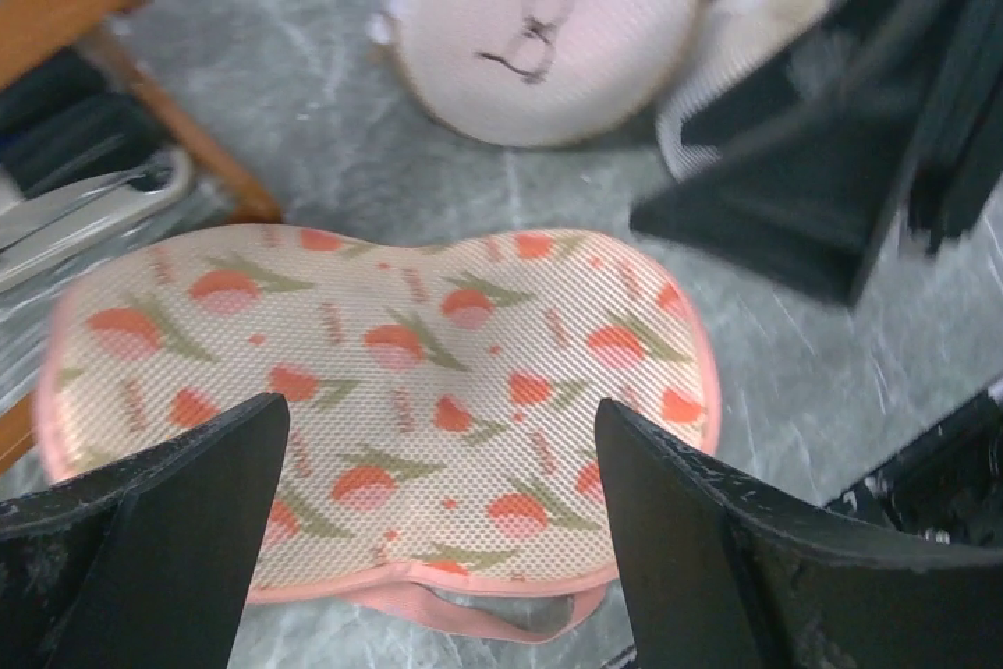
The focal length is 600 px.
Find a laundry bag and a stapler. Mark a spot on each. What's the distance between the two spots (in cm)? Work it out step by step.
Laundry bag: pixel (443, 354), depth ≈ 30.3 cm
Stapler: pixel (91, 173), depth ≈ 28.4 cm
Gap in the image plane ≈ 18.8 cm
Depth gap = 30.3 - 28.4 = 1.9 cm
Straight-line distance = √(gap in the image plane² + depth gap²) = √(18.8² + 1.9²) = 18.9 cm
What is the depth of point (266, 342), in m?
0.28
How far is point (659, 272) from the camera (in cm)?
31.6
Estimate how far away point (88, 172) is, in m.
0.28
